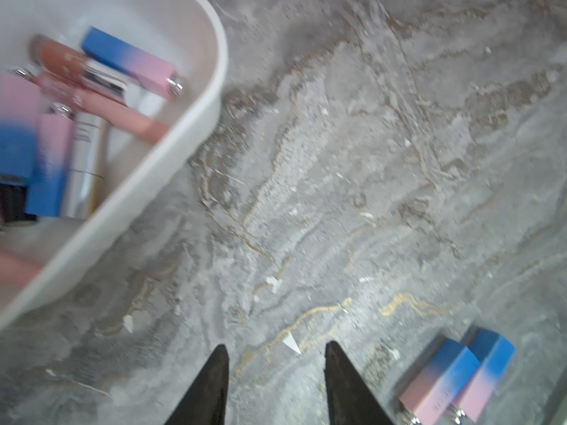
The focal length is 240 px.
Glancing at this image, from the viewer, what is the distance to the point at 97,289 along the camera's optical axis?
177mm

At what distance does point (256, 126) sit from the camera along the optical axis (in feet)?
0.695

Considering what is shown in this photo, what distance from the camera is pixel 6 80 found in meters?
0.161

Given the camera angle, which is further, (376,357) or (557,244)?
(557,244)

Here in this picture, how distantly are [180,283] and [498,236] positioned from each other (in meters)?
0.298

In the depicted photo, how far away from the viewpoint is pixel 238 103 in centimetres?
21.1

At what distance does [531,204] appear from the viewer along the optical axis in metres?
0.249

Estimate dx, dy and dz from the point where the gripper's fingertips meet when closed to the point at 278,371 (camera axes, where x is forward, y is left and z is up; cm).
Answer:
(9.8, 0.2, -6.9)

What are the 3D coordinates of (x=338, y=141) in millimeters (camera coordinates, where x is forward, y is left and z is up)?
(223, -51, 61)

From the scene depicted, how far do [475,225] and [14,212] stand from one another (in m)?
0.378

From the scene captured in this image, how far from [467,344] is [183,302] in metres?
0.254

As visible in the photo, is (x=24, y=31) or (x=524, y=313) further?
(x=524, y=313)

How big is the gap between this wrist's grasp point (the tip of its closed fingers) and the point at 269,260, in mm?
108

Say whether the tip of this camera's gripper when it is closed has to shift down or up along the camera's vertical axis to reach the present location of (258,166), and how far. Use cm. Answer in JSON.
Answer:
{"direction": "up", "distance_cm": 8.9}

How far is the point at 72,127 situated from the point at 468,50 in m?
0.371

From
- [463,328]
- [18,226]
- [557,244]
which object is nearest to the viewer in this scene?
[18,226]

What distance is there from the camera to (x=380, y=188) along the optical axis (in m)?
0.224

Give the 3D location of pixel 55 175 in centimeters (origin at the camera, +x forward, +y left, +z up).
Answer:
(16.2, 16.0, 2.4)

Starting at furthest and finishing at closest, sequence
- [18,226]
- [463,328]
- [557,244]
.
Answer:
[557,244]
[463,328]
[18,226]

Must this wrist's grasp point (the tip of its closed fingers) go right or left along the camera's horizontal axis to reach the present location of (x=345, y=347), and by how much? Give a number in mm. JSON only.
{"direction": "right", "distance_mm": 55}

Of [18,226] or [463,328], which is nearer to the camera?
[18,226]

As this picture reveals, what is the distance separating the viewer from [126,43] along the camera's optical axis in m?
0.180

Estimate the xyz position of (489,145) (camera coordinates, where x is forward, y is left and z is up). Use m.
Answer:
(0.249, -0.209, 0.064)

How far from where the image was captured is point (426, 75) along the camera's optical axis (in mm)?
246

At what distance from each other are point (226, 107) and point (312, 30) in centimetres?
11.0

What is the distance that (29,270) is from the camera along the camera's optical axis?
0.161 m

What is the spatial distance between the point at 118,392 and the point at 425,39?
15.92 inches
